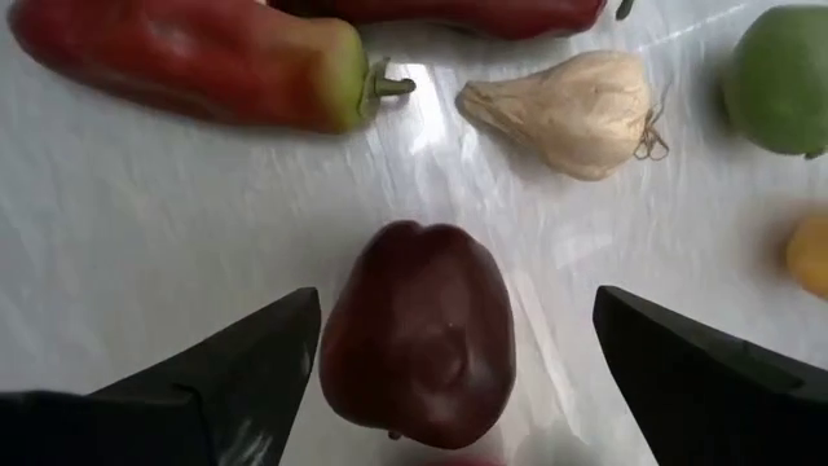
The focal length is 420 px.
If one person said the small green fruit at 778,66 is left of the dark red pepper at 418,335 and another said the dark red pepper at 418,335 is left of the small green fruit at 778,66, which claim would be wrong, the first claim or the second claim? The first claim.
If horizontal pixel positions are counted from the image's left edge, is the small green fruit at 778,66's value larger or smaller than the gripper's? Larger.
